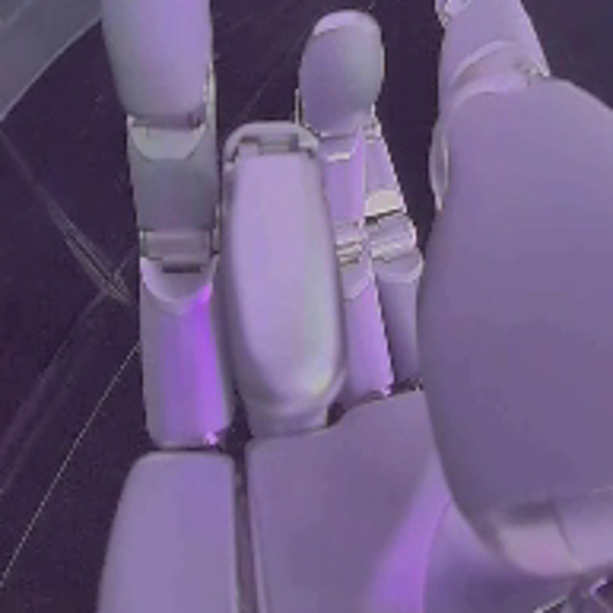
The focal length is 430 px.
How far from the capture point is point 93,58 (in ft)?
2.170

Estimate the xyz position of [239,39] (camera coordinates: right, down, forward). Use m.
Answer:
(-0.142, -0.374, 0.734)

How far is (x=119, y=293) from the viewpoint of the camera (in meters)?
0.724

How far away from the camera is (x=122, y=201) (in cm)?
71.1

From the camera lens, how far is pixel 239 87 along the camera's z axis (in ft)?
2.452

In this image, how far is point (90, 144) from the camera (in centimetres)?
68.3

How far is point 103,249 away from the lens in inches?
28.00

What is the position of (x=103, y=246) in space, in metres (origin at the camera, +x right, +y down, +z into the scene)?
(-0.342, -0.058, 0.710)

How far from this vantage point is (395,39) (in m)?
0.769

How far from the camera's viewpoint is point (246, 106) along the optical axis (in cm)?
75.4

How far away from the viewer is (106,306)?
721 mm
